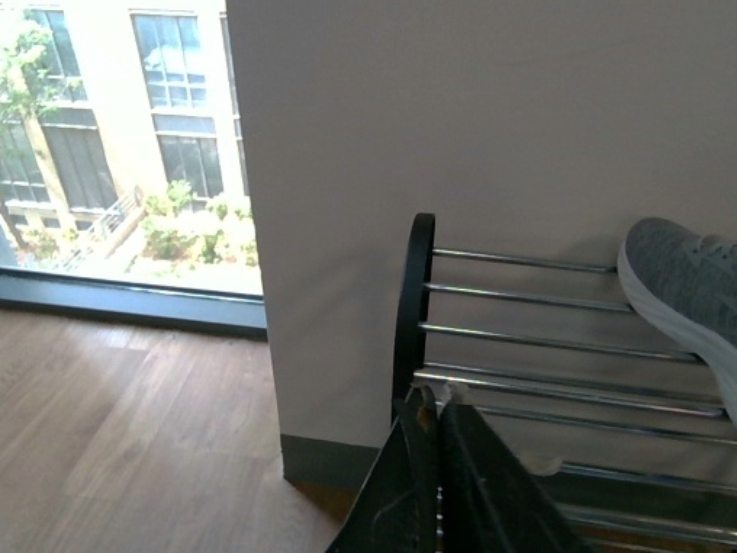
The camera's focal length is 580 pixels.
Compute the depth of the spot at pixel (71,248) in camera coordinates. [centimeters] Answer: 128.2 cm
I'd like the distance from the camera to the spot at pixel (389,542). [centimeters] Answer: 6.4 cm
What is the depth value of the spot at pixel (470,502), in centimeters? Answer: 7.2 cm
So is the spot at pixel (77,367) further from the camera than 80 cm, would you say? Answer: yep
